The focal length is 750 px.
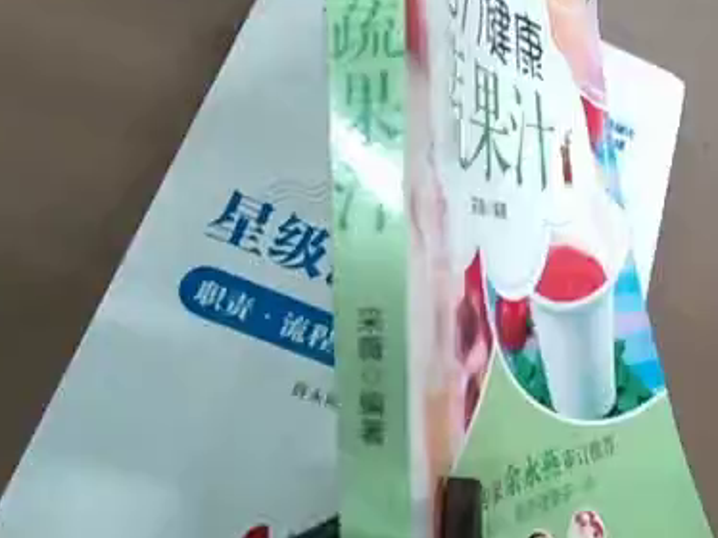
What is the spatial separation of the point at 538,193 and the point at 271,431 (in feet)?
0.34

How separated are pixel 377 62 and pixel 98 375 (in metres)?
0.14

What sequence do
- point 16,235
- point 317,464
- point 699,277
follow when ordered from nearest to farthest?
point 317,464
point 16,235
point 699,277

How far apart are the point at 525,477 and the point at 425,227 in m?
0.08

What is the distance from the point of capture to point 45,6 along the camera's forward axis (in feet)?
1.00

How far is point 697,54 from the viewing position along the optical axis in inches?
15.03

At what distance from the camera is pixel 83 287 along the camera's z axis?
10.64 inches

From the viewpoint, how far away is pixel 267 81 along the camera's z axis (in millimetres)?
268

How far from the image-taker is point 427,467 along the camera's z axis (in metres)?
0.12

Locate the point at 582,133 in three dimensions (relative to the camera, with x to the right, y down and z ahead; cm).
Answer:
(6.7, -4.1, 21.8)

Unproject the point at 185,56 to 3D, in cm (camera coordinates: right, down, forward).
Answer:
(-6.9, -8.6, 31.1)

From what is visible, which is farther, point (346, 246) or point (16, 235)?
point (16, 235)

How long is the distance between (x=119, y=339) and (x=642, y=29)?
0.997ft

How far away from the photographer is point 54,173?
0.927ft

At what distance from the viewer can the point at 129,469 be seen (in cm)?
21.4

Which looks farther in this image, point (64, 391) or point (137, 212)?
point (137, 212)

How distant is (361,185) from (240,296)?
127 millimetres

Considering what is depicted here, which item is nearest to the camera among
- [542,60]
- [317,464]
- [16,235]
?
[542,60]

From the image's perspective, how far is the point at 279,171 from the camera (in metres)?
0.26

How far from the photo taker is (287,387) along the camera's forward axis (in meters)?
0.23

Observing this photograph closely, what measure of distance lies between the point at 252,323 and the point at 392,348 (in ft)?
0.41

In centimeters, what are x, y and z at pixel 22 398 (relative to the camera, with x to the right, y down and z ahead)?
(-10.8, 4.2, 25.4)

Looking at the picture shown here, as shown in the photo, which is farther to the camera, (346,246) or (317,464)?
(317,464)
